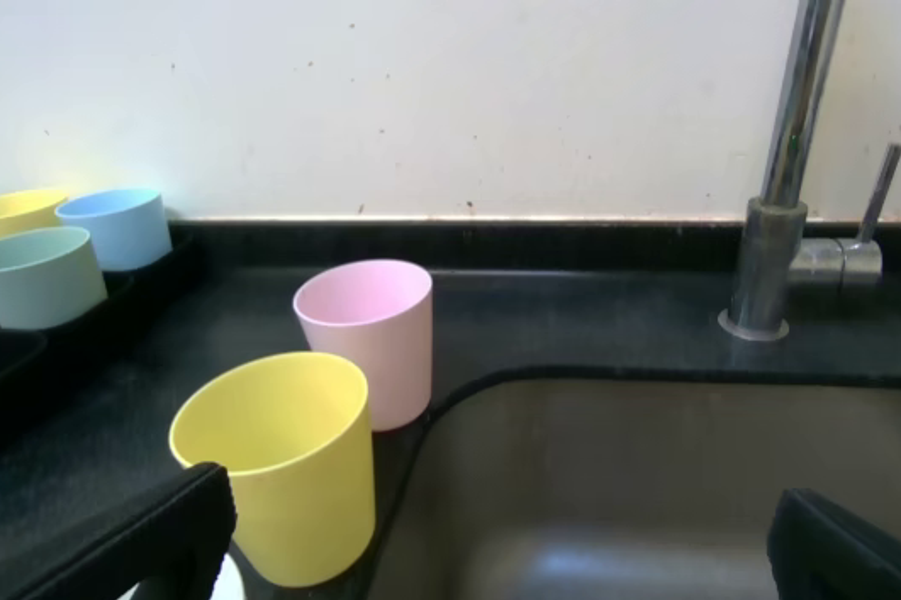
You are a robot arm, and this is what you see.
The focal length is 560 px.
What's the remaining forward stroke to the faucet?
About 27.2 cm.
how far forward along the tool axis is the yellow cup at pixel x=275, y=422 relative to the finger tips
13.2 cm ahead.
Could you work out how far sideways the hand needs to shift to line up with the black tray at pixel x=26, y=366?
For the black tray at pixel x=26, y=366: 29.5 cm left.
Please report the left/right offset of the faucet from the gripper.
From here, 18.2 cm right.
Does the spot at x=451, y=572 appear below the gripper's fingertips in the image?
Yes.
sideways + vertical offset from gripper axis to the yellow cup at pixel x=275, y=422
To line the gripper up with the yellow cup at pixel x=275, y=422 in its own frame, it should move 10.8 cm left and 9.3 cm down.
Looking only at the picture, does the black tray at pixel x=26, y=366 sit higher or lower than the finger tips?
The black tray at pixel x=26, y=366 is higher in the picture.
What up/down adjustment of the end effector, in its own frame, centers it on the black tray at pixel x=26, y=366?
The TCP, moving up or down in the gripper frame to center on the black tray at pixel x=26, y=366, needs to go 11.4 cm down.
